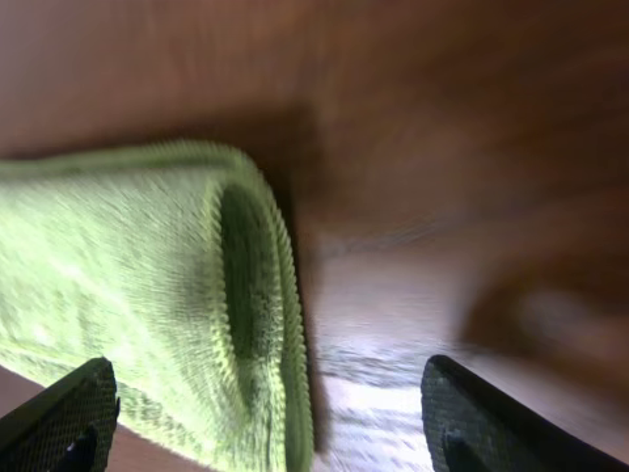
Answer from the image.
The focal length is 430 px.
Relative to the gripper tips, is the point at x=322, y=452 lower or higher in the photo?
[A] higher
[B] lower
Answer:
B
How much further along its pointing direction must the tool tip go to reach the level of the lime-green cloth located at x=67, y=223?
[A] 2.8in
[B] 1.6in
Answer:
A
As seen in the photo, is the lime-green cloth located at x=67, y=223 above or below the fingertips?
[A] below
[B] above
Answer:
B
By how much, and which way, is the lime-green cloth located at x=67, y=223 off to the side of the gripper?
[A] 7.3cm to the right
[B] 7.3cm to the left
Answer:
B
